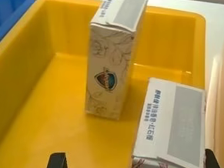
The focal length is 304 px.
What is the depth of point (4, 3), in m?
0.326
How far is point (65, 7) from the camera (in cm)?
31.3
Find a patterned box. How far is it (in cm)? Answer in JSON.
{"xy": [168, 144], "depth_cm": 14.1}
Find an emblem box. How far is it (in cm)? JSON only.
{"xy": [114, 50], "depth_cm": 22.8}
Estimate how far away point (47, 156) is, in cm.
26.0
